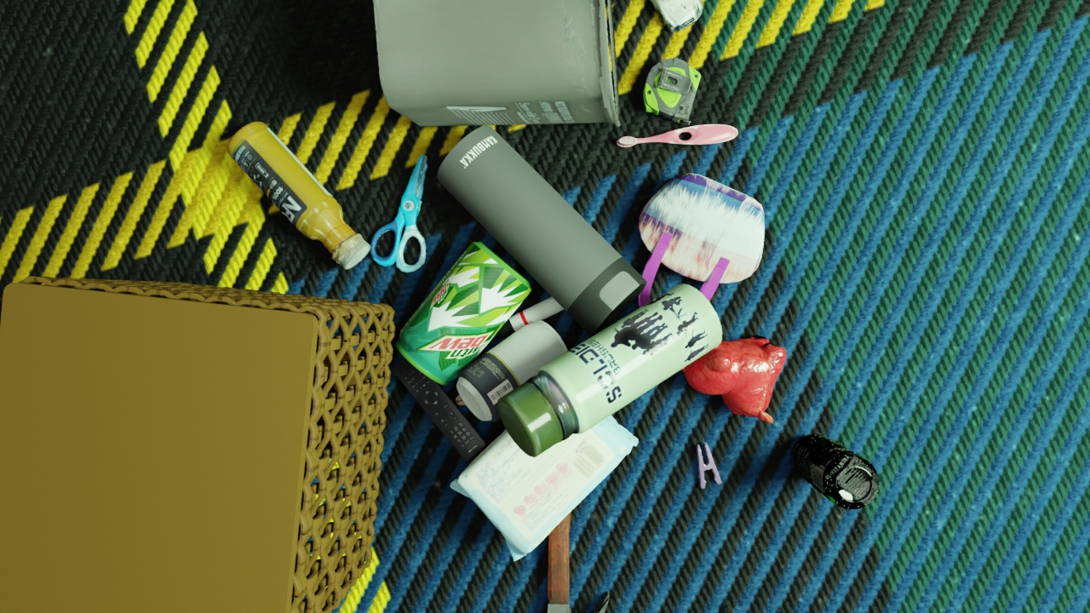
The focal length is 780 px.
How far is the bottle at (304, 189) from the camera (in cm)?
86.8
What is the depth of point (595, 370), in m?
0.730
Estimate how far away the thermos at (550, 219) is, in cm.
83.0
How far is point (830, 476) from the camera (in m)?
0.779
